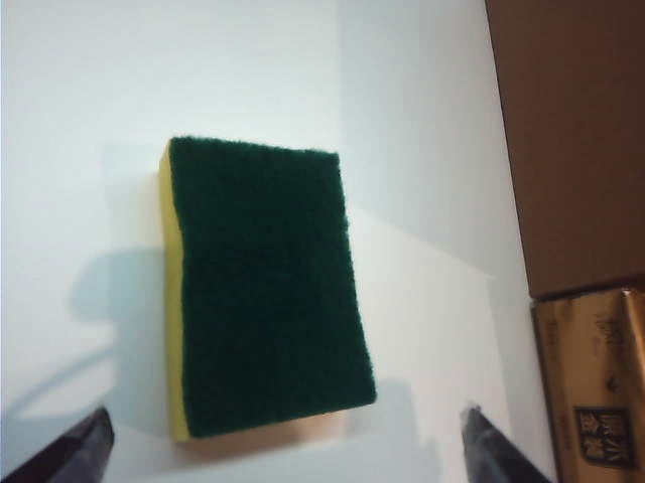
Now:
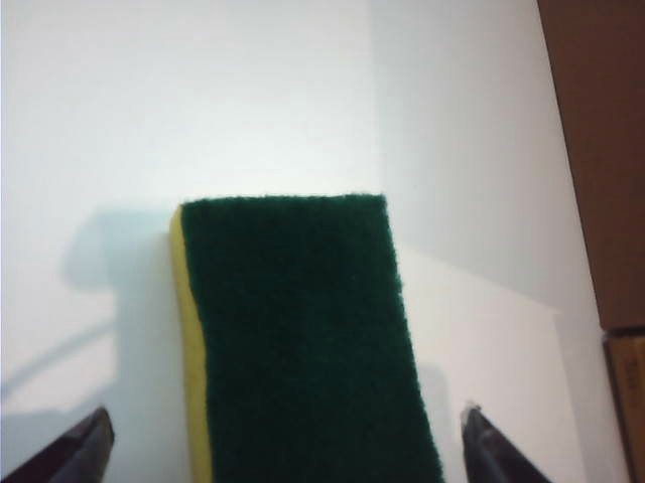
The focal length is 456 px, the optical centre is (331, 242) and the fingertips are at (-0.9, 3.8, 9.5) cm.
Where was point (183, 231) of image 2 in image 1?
[171, 159]
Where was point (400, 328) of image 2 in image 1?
[345, 258]
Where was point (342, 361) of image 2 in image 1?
[294, 277]
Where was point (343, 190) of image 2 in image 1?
[303, 146]
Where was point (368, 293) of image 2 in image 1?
[319, 227]
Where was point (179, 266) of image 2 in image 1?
[166, 190]
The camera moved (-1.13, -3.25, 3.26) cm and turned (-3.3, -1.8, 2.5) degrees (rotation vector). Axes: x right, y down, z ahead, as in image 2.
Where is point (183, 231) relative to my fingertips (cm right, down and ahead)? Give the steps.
Match in image 1: (171, 159)
Lens distortion: small
With the camera's turn undone = (171, 159) rotated by (3.3, 1.8, -2.5) degrees = (181, 139)
Shift in y = 139 − 231 = -92 px
Pixels from centre = 139 − 242 = -103 px
Depth = (focal length × move down − pixels from centre × move ahead) / shift = (456 × (-3.25) − (-103) × 3.26) / (-92) = (-1482 − (-335.78)) / (-92) = -1146.22 / (-92) = 12.5 cm
Right of the camera = (x − centre x) × depth / focal length = (183 − 331) × 12.5 / 456 = -4.1 cm
Down from the camera = (y − centre y) × depth / focal length = (231 − 242) × 12.5 / 456 = -0.3 cm
From the fingertips = (right, down, depth) − fingertips = (-4.1, -0.3, 12.5) − (-0.9, 3.8, 9.5) = (-3.2, -4.1, 3.0) cm
Would the fingertips close on that exact spot? no
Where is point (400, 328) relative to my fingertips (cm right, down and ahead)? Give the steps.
Match in image 1: (345, 258)
Lens distortion: small
With the camera's turn undone = (345, 258) rotated by (3.3, 1.8, -2.5) degrees = (359, 231)
Shift in y = 231 − 328 = -97 px
Pixels from centre = 231 − 242 = -11 px
Depth = (focal length × move down − pixels from centre × move ahead) / shift = (456 × (-3.25) − (-11) × 3.26) / (-97) = (-1482 − (-35.86)) / (-97) = -1446.14 / (-97) = 14.9 cm
Right of the camera = (x − centre x) × depth / focal length = (400 − 331) × 14.9 / 456 = 2.3 cm
Down from the camera = (y − centre y) × depth / focal length = (328 − 242) × 14.9 / 456 = 2.8 cm
From the fingertips = (right, down, depth) − fingertips = (2.3, 2.8, 14.9) − (-0.9, 3.8, 9.5) = (3.2, -1.0, 5.4) cm
Would the fingertips close on that exact spot? no
